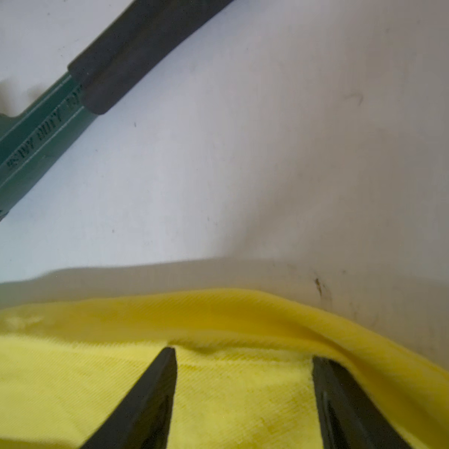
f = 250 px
Are the parallel jaws to the left of the dark green wrench at (33, 143)? Return a boolean.
Answer: false
Does the trousers at (33, 381) appear to the left of the jaws? Return a boolean.
Answer: true
If the dark green wrench at (33, 143) were slid to the trousers at (33, 381), which way would it move in the image, down or up?
Answer: down
